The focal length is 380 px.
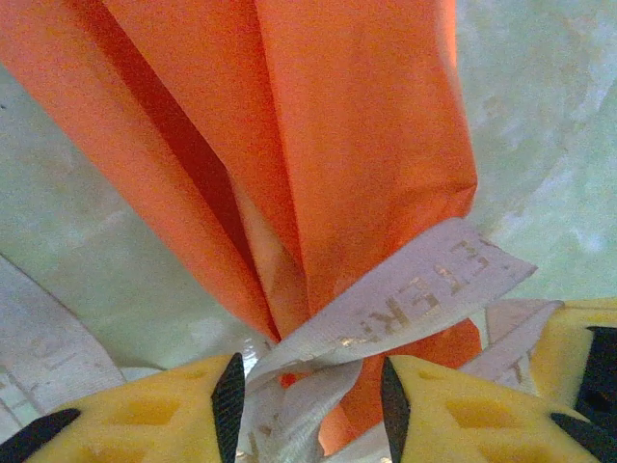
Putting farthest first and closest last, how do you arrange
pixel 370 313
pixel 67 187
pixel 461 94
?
pixel 461 94
pixel 67 187
pixel 370 313

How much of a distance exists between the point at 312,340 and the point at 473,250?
0.05 metres

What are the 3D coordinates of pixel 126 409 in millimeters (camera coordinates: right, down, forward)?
(-34, 33, 70)

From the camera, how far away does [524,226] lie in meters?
0.18

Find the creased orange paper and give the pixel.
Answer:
(366,145)

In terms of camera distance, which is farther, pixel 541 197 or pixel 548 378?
pixel 541 197

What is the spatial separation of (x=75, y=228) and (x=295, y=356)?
88 mm

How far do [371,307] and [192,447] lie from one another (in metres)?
0.05

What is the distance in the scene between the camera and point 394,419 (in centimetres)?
8.5

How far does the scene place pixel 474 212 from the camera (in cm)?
17.4

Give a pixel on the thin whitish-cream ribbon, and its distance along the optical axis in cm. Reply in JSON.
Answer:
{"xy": [415, 290], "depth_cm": 9.9}

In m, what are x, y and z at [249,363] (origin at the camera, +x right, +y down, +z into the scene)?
(-0.025, 0.055, 0.158)

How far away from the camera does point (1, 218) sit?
0.12m

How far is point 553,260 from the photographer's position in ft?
0.64

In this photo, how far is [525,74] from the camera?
0.16 meters

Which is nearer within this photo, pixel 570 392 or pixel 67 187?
pixel 570 392

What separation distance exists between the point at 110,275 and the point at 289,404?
80 mm

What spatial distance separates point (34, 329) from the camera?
13.2 cm

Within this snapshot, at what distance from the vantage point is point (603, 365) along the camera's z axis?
9.5 centimetres
